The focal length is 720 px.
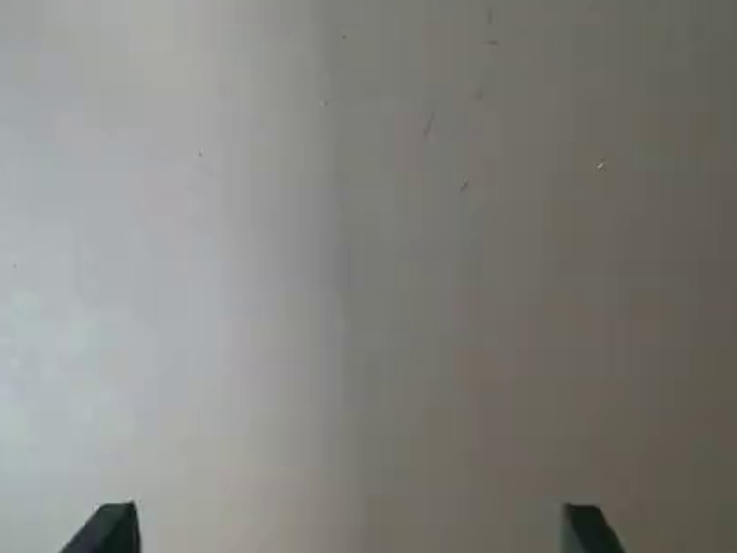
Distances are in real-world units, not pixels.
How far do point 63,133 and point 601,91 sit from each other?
0.451 meters

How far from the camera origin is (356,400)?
631 mm

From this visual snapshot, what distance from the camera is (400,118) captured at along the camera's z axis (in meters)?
0.583

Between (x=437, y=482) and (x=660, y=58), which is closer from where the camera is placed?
(x=660, y=58)

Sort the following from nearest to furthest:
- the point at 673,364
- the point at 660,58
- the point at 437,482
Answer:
the point at 660,58, the point at 673,364, the point at 437,482

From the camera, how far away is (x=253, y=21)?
582 mm

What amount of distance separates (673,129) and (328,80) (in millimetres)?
282

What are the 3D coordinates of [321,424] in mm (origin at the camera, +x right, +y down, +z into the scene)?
(-41, 132, 639)

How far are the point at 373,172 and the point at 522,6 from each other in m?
0.178

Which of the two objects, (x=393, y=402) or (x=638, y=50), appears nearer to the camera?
(x=638, y=50)

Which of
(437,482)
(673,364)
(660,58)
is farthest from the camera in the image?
(437,482)

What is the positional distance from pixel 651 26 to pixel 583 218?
160 millimetres

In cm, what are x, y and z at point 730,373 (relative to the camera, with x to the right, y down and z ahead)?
(30.7, 8.2, 59.2)

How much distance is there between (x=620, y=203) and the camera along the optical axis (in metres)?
0.577

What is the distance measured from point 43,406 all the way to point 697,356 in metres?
0.582

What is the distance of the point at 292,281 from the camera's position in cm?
61.8

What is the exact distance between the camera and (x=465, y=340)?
61.1cm

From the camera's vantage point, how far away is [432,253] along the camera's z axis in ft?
1.971

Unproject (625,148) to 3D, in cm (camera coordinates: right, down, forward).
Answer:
(20.9, -10.4, 56.8)

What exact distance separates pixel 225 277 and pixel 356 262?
4.52 inches

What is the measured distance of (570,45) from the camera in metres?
0.559

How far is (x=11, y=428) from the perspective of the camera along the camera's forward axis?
0.671 m

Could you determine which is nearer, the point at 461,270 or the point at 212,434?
the point at 461,270
